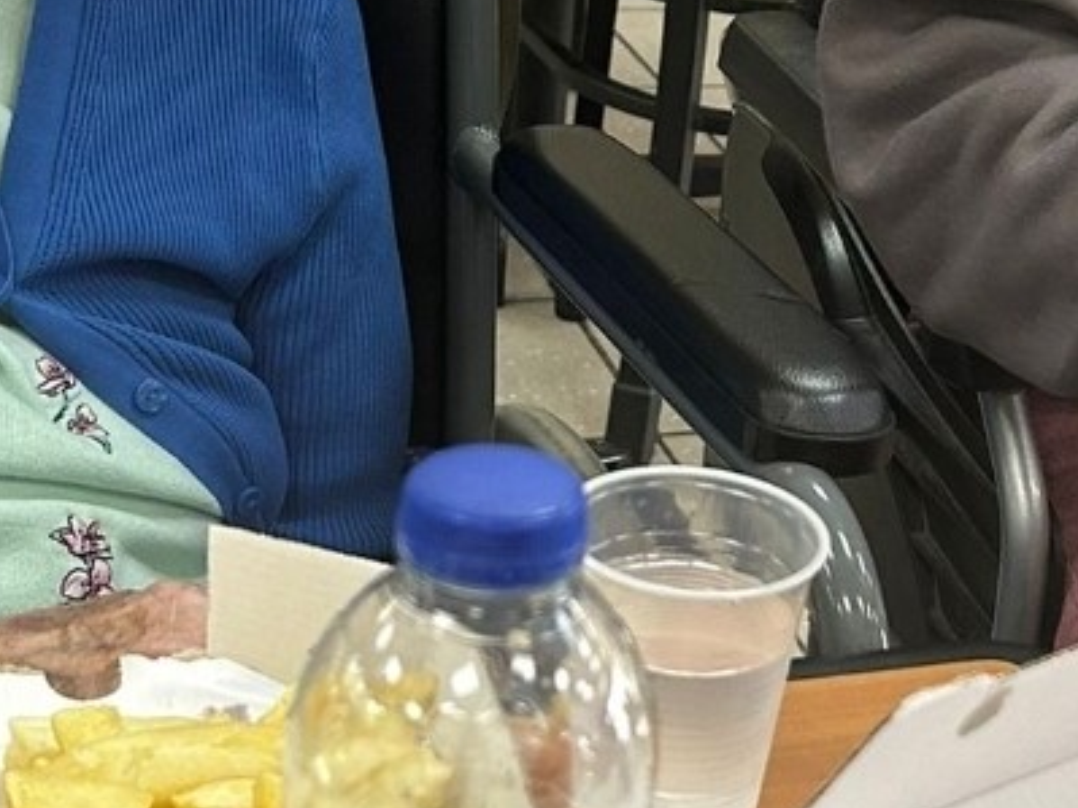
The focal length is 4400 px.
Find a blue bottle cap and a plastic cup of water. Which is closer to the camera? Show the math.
Blue bottle cap: at (493, 517), depth ≈ 84.2 cm
Plastic cup of water: at (706, 630), depth ≈ 111.0 cm
Compare the depths: 84.2 < 111.0
Closer to the camera: blue bottle cap
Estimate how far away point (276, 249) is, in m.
1.448
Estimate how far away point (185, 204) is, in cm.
142.1
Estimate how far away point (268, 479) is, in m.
1.452
